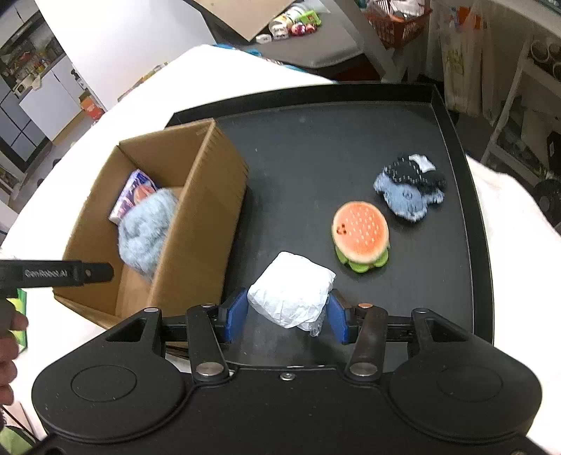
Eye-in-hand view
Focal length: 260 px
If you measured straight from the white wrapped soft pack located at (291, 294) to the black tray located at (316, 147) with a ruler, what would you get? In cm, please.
Roughly 22.5cm
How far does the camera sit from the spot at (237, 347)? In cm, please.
Roughly 21.7cm
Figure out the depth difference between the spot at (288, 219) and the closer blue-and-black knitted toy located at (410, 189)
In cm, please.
Roughly 3.8cm
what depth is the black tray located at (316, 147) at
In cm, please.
Roughly 30.2cm
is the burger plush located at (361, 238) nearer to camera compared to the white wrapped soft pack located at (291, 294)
No
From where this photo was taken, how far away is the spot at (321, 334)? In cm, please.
Roughly 20.8cm
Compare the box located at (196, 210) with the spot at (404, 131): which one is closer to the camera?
The box located at (196, 210)
